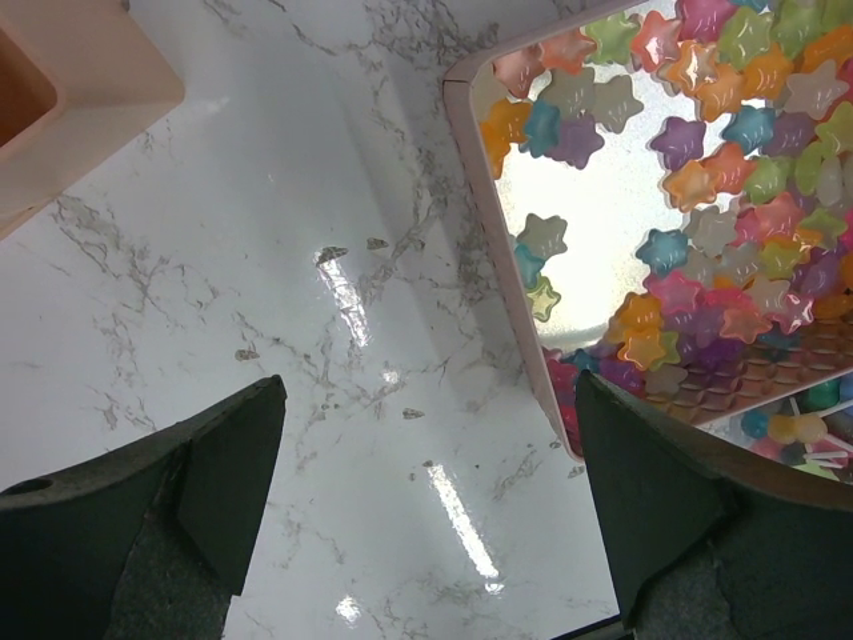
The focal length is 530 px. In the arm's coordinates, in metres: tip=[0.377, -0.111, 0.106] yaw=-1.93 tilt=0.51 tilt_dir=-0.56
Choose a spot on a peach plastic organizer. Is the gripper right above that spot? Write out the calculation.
Peach plastic organizer: at (611, 203)
Spot straight below the gripper: (407, 285)
Gap right in the picture ~ 0.090 m
Gap up in the picture ~ 0.035 m
Picture right, in the arm's axes = (cos(yaw), sin(yaw)) = (cos(-1.93), sin(-1.93)) = (-0.352, -0.936)
Picture up, in the arm's axes = (-sin(yaw), cos(yaw)) = (0.936, -0.352)
Move = gap right * picture right + gap up * picture up = 0.090 * (-0.352, -0.936) + 0.035 * (0.936, -0.352) = (0.001, -0.097) m
Target = tip + move = (0.377, -0.111) + (0.001, -0.097) = (0.378, -0.208) m
Length of the move = sqrt(0.001**2 + (-0.097)**2) = 0.097 m
Lined up (within 0.02 m)? 0.097 >= 0.02, so no
